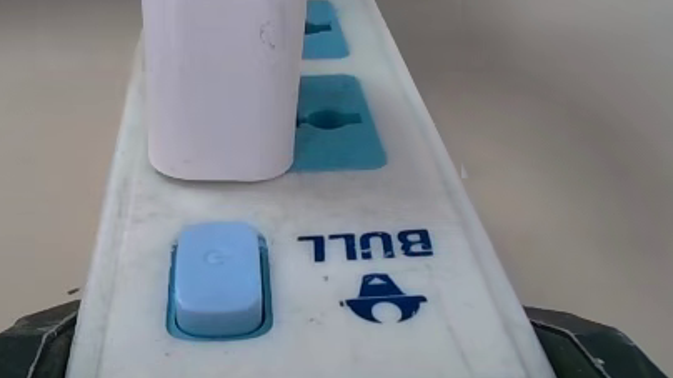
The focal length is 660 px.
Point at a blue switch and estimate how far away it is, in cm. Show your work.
Position in the image: (217, 278)
Opposite edges: (172, 280), (264, 280)
Span in the image = 264 - 172 = 92 px
Physical span: about 1.1 cm
Depth = focal length * physical span / span in the image = 660 * 1.1 / 92 = 7.9 cm
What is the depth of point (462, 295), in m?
0.079
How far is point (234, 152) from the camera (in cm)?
9.3
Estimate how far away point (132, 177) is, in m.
0.098
